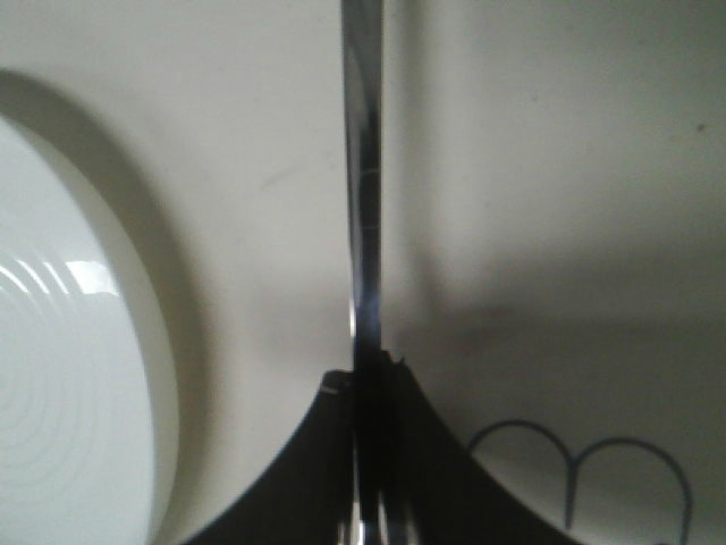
Operator: Find the distance between the point at 538,157 and the camera.
A) 12 cm
B) 17 cm
Robot: A
Operator: Find the depth of the point at 292,48.
A) 7 cm
B) 28 cm
C) 14 cm
Robot: C
Operator: What's the distance between the point at 520,25 and the point at 336,479?
A) 2 cm
B) 5 cm
C) 1 cm
D) 9 cm
Robot: D
Operator: Quick one: depth of the point at 481,468?
A) 13 cm
B) 8 cm
Robot: B
Operator: Estimate the real-world distance between the point at 648,378 and the point at 292,48.
A) 21 cm
B) 40 cm
C) 11 cm
D) 6 cm
Robot: C
